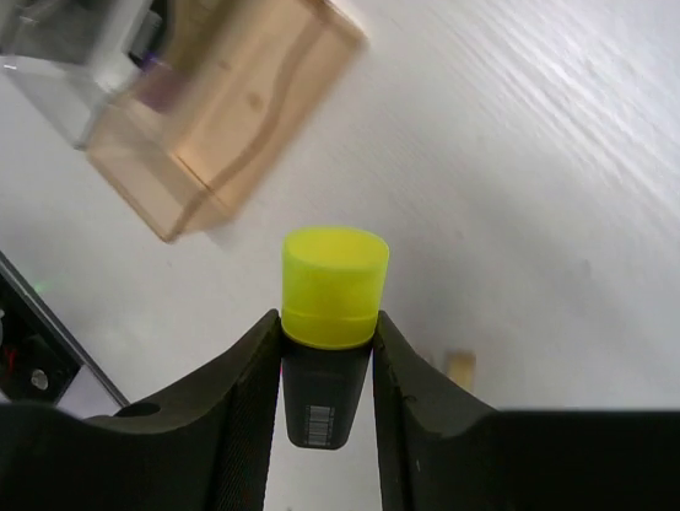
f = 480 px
How far off is the point at (577, 166) from whoever took this picture? I need it in mm.
Answer:
256 mm.
Need the farther of the yellow highlighter near (334, 272) and the point at (290, 145) from the camera.
Answer:
The point at (290, 145).
what is distance of the point at (130, 43) to the camera
I need it in mm.
Answer:
318 mm.
Compute the depth of the point at (289, 41) in camera coordinates. I need it in mm.
Answer:
304 mm.
